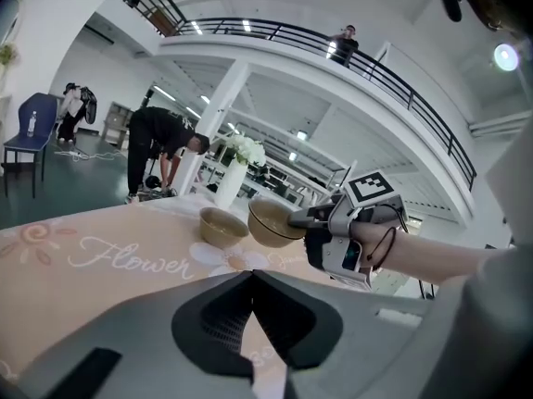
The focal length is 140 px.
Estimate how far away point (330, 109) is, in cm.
191.1
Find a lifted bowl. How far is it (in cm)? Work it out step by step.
Position in the image: (272, 223)
Edge pixels: (255, 196), (286, 245)
Span in the image = √((286 - 255)² + (245 - 196)²) = 58 px
Actual span ≈ 11.1 cm
Depth = focal length · actual span / span in the image = 140 · 11.1 / 58 = 26.8 cm
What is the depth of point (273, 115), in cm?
359.3
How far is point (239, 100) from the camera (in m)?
3.311
